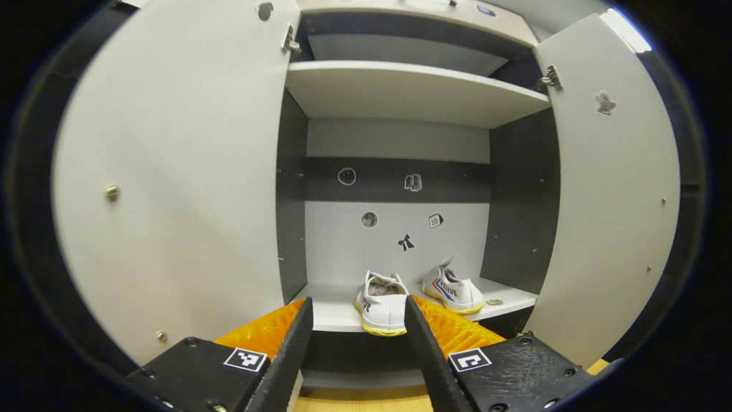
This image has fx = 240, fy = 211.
Q: camera distance: the spot at 239,333 less than the cabinet seen at 410,91? Write 1 for yes and 0 for no.
A: 1
Q: Where along the depth axis is the spot at 524,228, counting from the camera?
A: 41.6 centimeters
Q: For this image, determine the depth of the spot at 225,89.
A: 14.1 centimeters
Q: How far is the spot at 435,124 from me, looking through this camera?
A: 54.8 centimeters
Q: In terms of distance to the camera, which is greater: the spot at 445,76 or the spot at 323,106?
A: the spot at 323,106
Q: Distance from camera to the spot at 531,185: does it exceed 60 centimeters? Write 1 for yes and 0 for no.
A: 0
Q: Let me check the distance from the cabinet seen at 410,91 to the spot at 323,106.
A: 19.9 centimeters
